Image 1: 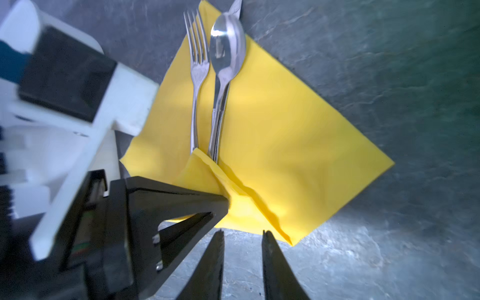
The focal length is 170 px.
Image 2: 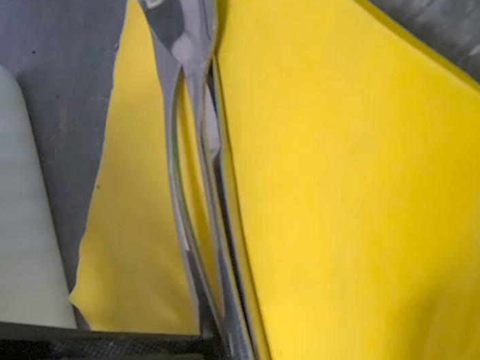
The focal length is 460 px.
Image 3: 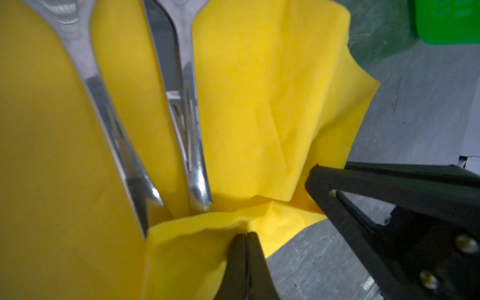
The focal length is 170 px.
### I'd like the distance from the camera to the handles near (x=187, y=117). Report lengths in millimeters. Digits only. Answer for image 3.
67

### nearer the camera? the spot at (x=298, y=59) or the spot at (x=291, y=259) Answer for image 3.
spot at (x=298, y=59)

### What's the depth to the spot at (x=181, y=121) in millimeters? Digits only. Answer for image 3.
67

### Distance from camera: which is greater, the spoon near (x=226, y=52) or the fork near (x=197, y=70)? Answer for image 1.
fork

